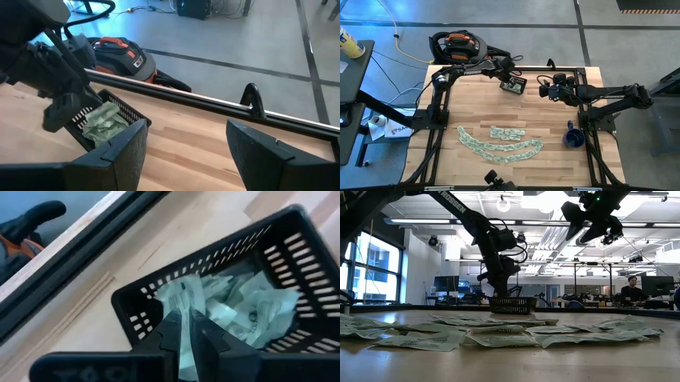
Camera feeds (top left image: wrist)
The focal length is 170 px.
Across and up/down, how far is the basket at (108, 124) from where the TCP is pointing?
Answer:
Go 6 in to the left and 5 in down.
Looking down the gripper's axis, how far ahead of the tips is the basket at (108, 124)?
Answer:
9 in along the approach axis.
